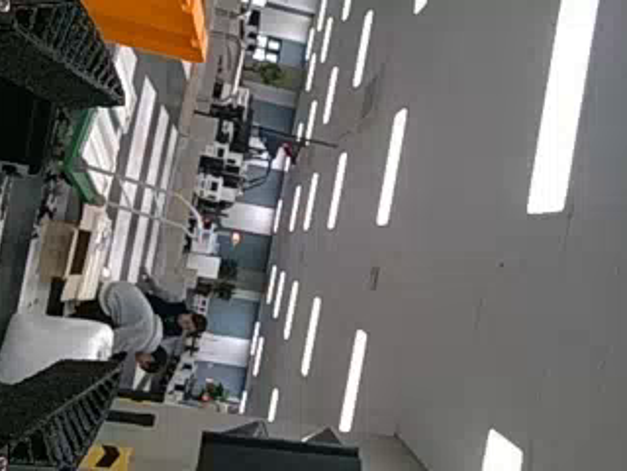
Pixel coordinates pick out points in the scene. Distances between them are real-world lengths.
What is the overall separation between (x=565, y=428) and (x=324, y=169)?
22.667ft

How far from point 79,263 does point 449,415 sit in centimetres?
262.1

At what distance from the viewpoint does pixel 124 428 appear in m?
2.505

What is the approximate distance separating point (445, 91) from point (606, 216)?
2298 mm

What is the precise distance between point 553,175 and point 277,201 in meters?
10.535

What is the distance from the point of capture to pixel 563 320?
2.040 metres

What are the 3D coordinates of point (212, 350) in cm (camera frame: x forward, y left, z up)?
(1216.9, 294.1, -333.1)

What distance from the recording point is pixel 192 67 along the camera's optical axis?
643.7 cm

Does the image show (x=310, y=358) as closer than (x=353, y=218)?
No

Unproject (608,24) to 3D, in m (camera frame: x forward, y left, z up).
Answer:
(2.112, -1.404, 1.010)

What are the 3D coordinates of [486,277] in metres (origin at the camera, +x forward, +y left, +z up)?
(2.695, -1.063, -0.260)

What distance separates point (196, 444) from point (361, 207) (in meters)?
3.792

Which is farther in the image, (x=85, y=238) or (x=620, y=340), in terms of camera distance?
(x=85, y=238)

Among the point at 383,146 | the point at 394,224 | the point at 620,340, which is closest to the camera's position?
the point at 620,340

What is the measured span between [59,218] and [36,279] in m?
0.427

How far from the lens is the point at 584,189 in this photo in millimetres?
2058

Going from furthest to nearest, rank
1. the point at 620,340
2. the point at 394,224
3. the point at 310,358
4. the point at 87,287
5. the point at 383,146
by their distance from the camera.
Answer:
the point at 310,358, the point at 383,146, the point at 394,224, the point at 87,287, the point at 620,340

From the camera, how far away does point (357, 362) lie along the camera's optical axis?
459.9 cm

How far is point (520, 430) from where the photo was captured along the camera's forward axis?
2.167 m

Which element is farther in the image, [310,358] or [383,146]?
[310,358]

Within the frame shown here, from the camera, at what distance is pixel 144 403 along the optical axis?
2944 millimetres

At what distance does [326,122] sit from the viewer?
8978mm

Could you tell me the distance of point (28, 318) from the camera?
230.6cm
